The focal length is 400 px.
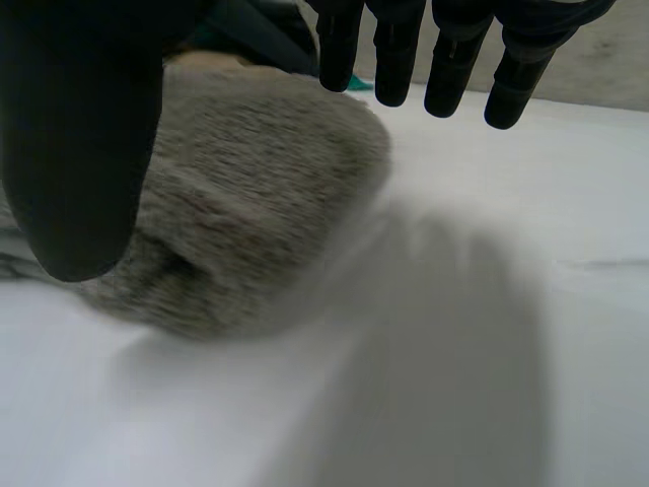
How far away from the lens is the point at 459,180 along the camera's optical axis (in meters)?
0.261

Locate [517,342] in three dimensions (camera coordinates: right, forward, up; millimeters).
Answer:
(66, 134, -34)

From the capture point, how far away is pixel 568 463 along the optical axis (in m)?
0.098

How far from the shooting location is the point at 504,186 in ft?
0.835

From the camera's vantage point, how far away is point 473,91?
2.102ft

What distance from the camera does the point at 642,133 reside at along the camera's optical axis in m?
0.403

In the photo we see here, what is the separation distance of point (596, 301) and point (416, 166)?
153 millimetres

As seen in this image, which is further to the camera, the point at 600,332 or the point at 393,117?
the point at 393,117

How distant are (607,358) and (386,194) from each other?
14.0 cm

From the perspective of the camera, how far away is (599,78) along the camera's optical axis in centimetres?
55.5

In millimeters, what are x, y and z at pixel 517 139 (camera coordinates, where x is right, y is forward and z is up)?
(176, 356, 90)

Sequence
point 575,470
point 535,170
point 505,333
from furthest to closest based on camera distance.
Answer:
point 535,170 → point 505,333 → point 575,470

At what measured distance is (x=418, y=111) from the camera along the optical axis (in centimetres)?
45.7

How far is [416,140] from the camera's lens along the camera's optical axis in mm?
344

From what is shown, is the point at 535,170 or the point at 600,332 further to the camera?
the point at 535,170

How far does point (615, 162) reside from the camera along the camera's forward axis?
1.010 ft

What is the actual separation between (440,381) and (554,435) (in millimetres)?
32

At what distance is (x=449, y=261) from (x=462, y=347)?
0.171 feet

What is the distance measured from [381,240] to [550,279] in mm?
74

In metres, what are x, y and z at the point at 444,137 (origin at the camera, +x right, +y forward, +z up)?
(0.111, 0.357, 0.092)

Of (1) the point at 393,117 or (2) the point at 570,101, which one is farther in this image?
(2) the point at 570,101

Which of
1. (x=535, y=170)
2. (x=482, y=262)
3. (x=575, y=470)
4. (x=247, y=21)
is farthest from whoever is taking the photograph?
(x=247, y=21)

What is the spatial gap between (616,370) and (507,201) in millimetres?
128
